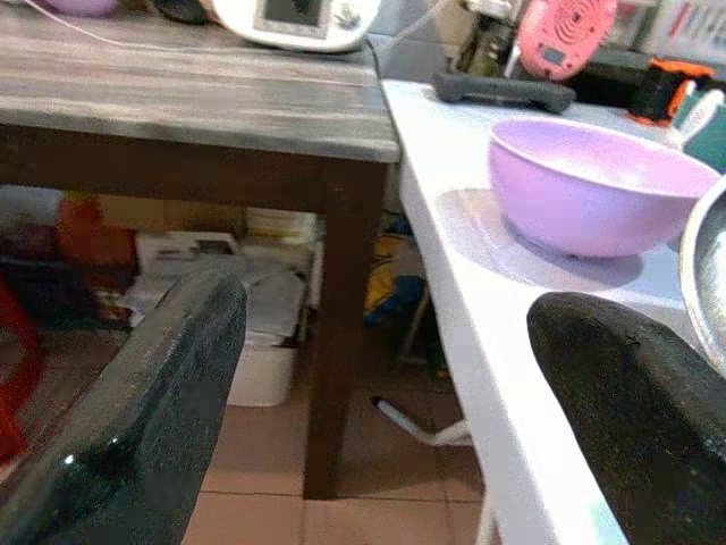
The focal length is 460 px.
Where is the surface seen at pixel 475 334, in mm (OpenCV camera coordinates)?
(54, 32, 231)

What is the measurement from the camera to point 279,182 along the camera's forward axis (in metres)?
0.479

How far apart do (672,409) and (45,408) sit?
117.1 centimetres

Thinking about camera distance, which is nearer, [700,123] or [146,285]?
[700,123]

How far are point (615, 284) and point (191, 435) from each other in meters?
0.270

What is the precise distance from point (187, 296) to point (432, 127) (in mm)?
490

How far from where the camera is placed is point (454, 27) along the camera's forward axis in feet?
3.389

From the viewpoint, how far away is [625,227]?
0.251m

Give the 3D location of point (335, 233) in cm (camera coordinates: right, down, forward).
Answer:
(-3.7, -4.1, 52.3)

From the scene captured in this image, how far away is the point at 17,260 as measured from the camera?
40.36 inches

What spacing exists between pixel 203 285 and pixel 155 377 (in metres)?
0.027

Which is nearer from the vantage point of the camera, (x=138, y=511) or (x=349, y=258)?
(x=138, y=511)

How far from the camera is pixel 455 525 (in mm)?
860

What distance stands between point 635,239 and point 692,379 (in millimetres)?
221

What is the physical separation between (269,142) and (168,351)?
0.397 metres

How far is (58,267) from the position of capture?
3.444ft

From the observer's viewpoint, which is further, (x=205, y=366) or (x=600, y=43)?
(x=600, y=43)

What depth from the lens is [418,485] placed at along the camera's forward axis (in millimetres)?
915

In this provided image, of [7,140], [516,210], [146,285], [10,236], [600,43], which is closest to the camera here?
[516,210]

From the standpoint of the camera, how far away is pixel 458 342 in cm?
25.0

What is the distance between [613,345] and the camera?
7.8 cm

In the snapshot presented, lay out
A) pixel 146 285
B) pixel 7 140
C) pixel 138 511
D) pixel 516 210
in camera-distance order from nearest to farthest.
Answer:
pixel 138 511 → pixel 516 210 → pixel 7 140 → pixel 146 285

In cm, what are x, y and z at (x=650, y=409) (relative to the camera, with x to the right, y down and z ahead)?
(4.2, 2.1, 6.8)
